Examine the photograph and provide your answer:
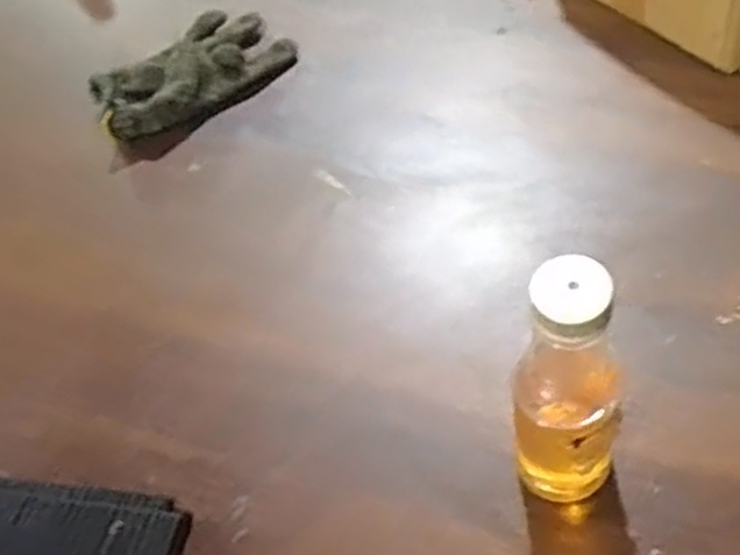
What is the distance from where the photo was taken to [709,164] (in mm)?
628

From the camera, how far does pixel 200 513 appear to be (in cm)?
56.5

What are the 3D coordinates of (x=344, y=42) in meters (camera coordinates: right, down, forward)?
(-0.019, -0.224, 0.801)

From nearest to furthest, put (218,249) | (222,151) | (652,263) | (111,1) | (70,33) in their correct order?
(652,263), (218,249), (222,151), (111,1), (70,33)

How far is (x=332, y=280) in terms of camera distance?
2.178ft

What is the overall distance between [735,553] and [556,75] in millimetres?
438

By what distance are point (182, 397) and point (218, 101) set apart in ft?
0.958

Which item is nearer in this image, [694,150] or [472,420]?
[472,420]

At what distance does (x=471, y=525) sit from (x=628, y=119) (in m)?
0.362

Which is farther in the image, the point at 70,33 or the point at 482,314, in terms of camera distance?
the point at 70,33

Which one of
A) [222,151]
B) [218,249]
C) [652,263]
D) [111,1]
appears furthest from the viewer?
[111,1]

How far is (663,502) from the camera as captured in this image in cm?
50.3

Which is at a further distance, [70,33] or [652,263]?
[70,33]

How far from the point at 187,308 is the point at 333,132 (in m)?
0.210

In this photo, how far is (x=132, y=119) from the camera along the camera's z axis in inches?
29.02

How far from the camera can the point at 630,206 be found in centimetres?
62.8

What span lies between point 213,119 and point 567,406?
1.534 ft

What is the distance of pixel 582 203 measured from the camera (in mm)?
647

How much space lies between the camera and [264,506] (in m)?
0.557

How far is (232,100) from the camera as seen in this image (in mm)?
781

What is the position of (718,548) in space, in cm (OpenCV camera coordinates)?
(21.8, 17.0, 48.1)

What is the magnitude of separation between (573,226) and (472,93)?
16.7cm

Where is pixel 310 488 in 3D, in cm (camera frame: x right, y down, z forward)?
(-3.6, 14.0, 55.6)
